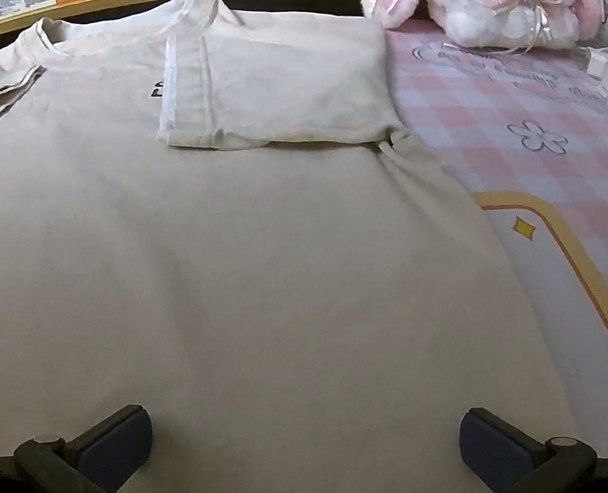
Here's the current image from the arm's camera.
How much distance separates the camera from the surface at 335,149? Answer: 24.9 cm
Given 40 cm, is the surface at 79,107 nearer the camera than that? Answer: yes
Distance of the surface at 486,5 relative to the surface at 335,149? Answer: 23.8 cm
